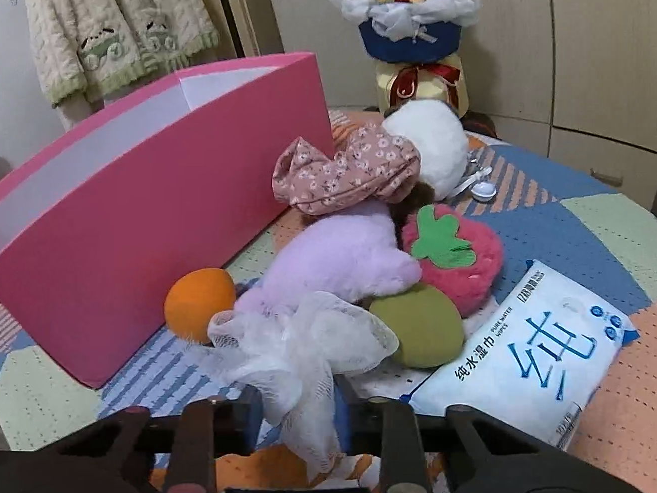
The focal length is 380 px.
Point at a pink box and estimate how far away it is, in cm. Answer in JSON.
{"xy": [155, 189], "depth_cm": 20.0}
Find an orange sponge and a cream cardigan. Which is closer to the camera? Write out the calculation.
Orange sponge: at (205, 291), depth: about 19.8 cm
Cream cardigan: at (116, 17), depth: about 71.1 cm
Comparison: 19.8 < 71.1
Closer to the camera: orange sponge
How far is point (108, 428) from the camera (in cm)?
7.9
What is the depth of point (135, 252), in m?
0.206
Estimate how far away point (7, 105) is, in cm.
98.1
